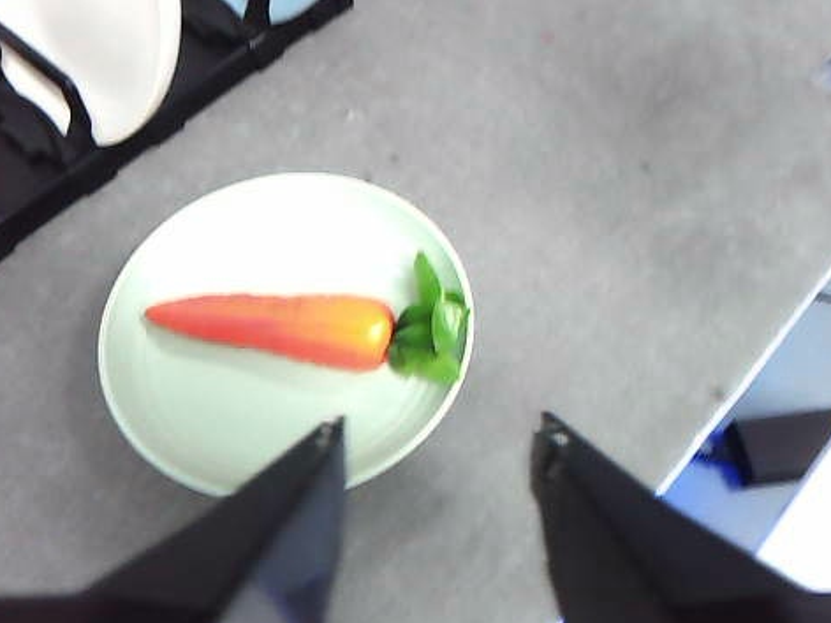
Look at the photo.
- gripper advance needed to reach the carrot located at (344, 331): 271 mm
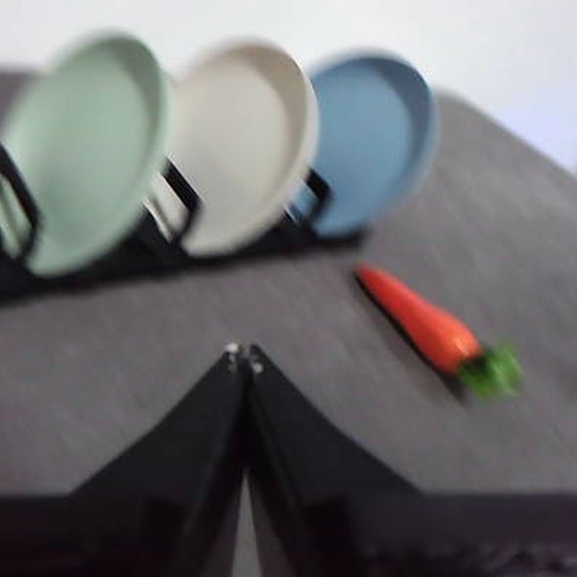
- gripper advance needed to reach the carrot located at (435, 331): 370 mm
